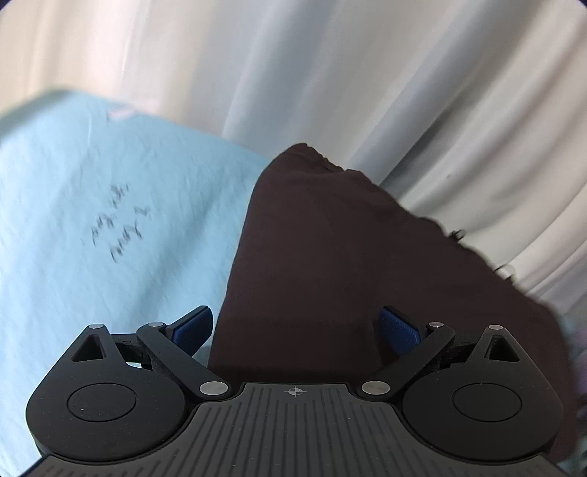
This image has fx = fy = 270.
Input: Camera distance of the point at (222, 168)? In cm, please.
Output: 30 centimetres
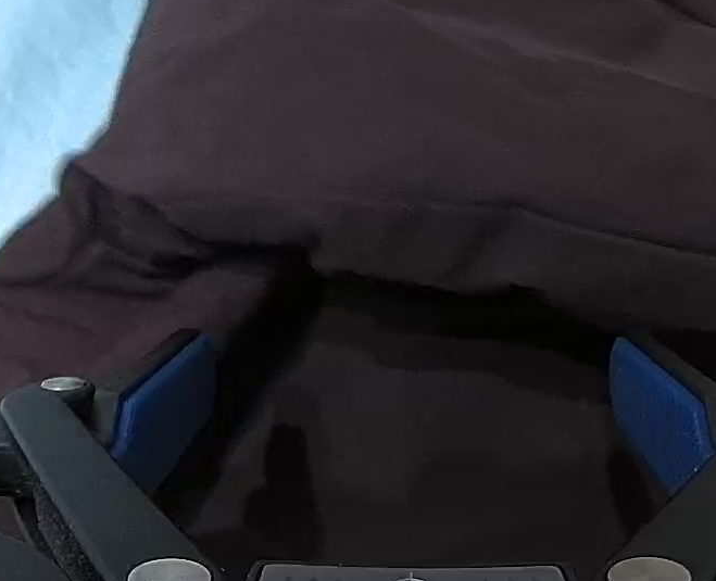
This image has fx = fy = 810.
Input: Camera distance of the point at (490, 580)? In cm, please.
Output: 6 centimetres
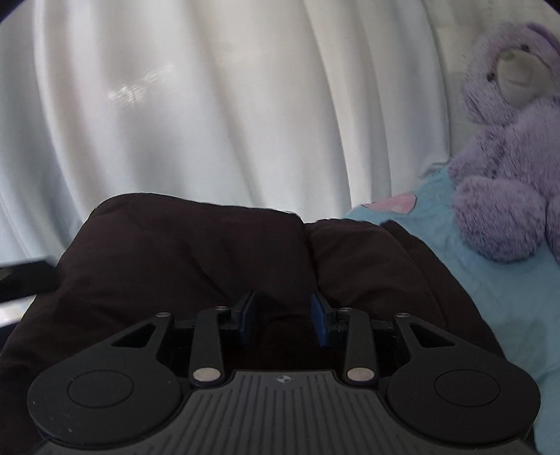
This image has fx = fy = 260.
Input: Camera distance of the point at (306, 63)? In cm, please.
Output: 37 centimetres
